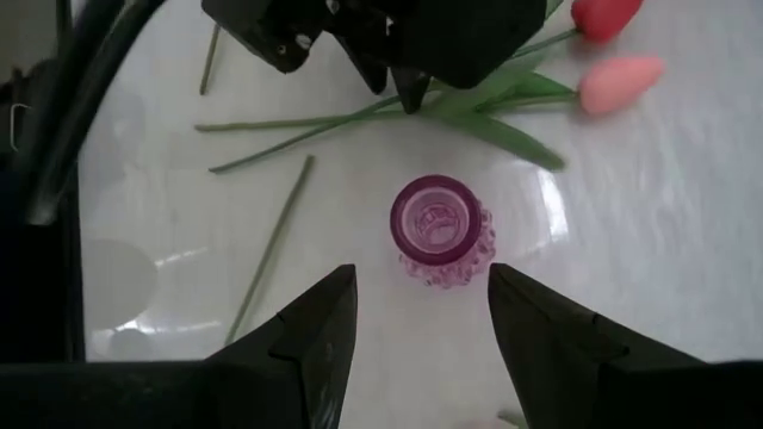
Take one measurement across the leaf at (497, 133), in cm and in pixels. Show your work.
Actual span ≈ 7.9 cm
Edge pixels: (459, 115), (564, 165)
Span in pixels = √((564 − 459)² + (165 − 115)²) = 116 px
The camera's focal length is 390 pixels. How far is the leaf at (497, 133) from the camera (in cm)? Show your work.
Depth = focal length × actual span ÷ span in pixels = 390 × 7.9 ÷ 116 = 26.6 cm
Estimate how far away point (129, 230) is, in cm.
33.0
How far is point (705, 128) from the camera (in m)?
0.243
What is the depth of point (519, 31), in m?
0.162
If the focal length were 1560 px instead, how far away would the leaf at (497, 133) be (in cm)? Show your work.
Depth = focal length × actual span ÷ span in pixels = 1560 × 7.9 ÷ 116 = 106.2 cm
